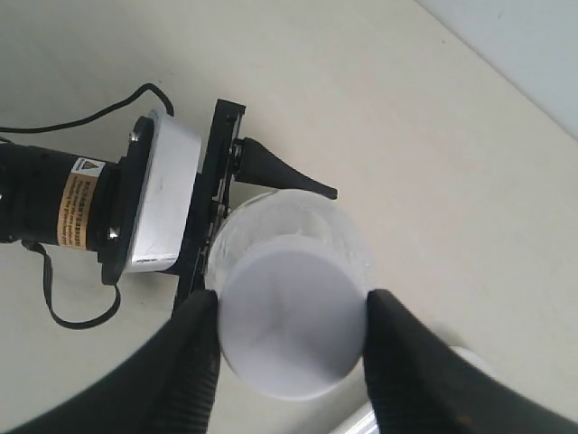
[request] Work out which of the spot at pixel [365, 199] and the spot at pixel [137, 207] is closer to the camera.
[reply] the spot at pixel [137, 207]
[request] How much farther off is the spot at pixel [270, 117] than the spot at pixel [202, 223]?
[reply] 9.9 centimetres
[request] The spot at pixel [270, 117] to the spot at pixel [137, 207], how far?
[reply] 19.0 centimetres
